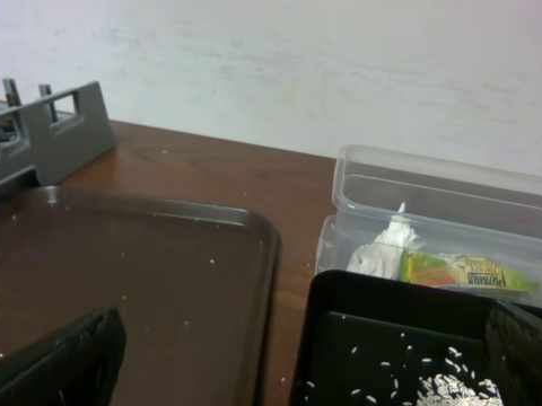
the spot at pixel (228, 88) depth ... 23.6 inches
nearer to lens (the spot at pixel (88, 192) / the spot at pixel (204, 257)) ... The spot at pixel (204, 257)
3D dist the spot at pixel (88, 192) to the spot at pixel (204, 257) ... 6.8 inches
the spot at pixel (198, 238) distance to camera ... 15.4 inches
